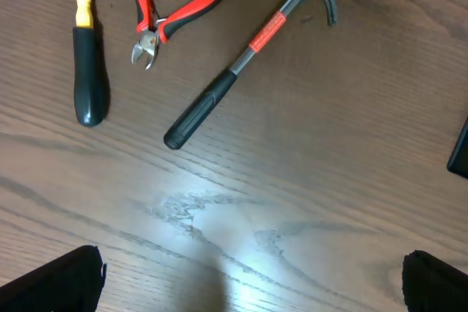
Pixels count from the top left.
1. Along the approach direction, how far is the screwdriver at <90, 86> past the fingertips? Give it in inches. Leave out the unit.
7
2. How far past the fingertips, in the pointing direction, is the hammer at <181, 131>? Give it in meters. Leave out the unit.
0.17
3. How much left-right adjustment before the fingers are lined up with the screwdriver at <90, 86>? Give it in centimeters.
left by 13
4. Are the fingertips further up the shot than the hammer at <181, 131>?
no
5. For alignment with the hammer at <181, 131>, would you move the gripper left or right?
left
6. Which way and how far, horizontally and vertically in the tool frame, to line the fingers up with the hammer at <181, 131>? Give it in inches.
left by 2, then down by 1
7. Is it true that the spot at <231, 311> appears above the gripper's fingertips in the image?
no
